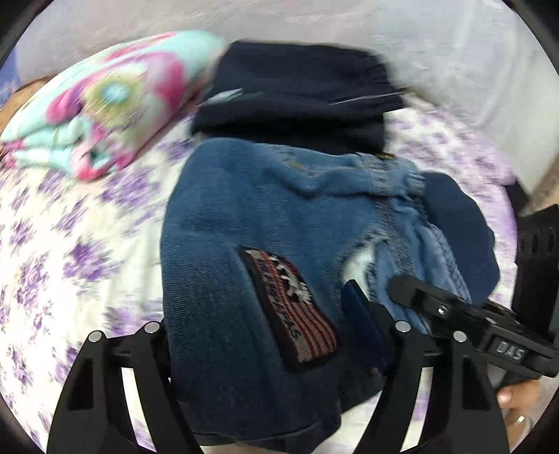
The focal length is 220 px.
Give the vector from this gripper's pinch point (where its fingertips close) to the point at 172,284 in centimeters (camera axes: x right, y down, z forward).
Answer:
(-4.1, -1.3, -5.5)

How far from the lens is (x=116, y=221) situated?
181mm

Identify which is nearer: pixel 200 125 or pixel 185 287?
pixel 185 287

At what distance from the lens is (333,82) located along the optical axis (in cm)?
19.4

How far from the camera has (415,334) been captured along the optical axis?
64 millimetres

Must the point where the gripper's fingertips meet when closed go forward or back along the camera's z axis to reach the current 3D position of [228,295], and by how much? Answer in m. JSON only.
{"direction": "back", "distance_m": 0.052}

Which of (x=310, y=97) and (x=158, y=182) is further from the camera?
(x=158, y=182)

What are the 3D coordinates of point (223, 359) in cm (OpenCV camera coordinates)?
(-1.9, 4.6, 6.5)

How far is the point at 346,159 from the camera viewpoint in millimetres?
159

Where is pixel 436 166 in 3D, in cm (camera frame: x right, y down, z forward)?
(37.1, -15.0, 38.6)

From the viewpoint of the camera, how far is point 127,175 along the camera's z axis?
21.1 cm

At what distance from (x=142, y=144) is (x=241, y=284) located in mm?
266

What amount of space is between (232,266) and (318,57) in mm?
273

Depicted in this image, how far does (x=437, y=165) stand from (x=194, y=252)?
0.537 metres

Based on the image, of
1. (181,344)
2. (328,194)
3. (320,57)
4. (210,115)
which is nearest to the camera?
(181,344)

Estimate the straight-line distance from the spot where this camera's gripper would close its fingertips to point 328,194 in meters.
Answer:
0.073

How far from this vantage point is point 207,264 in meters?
0.084

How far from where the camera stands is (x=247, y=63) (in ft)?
0.681

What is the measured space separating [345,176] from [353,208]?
24mm

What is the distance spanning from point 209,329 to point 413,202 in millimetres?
177

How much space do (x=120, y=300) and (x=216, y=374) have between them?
145 millimetres

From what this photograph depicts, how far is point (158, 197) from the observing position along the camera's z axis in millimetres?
214

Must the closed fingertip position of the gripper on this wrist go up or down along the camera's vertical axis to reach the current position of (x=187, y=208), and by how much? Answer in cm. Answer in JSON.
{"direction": "up", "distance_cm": 4.6}

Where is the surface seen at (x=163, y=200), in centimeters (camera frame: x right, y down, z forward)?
(-12.7, -3.3, 21.3)

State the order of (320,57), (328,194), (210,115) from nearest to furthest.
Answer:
(328,194)
(210,115)
(320,57)

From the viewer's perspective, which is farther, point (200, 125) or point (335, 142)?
point (335, 142)

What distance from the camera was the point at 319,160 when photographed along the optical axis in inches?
6.09
